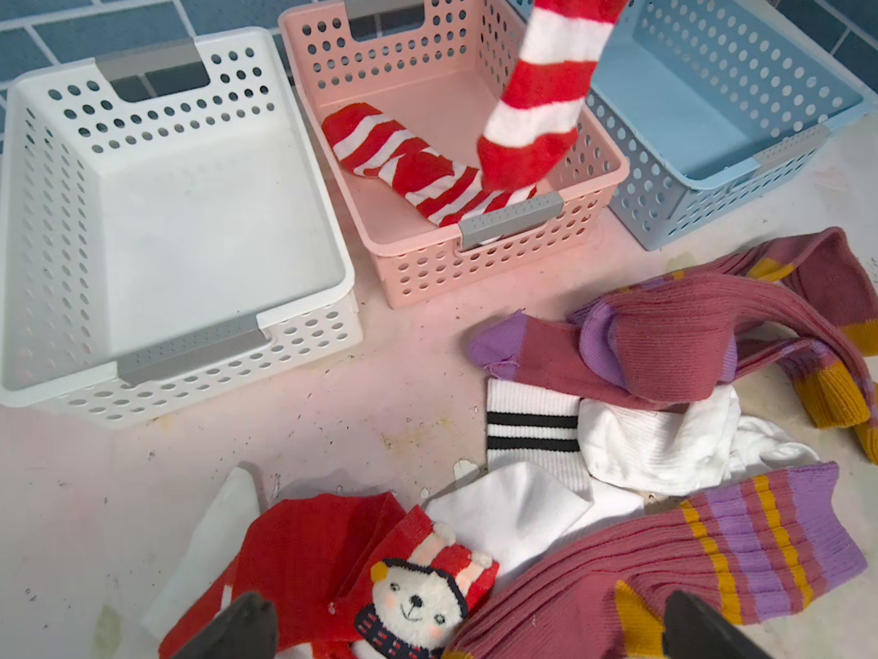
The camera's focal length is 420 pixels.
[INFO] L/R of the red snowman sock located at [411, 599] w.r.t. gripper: left
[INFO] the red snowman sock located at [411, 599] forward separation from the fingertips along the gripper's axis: 9.6 centimetres
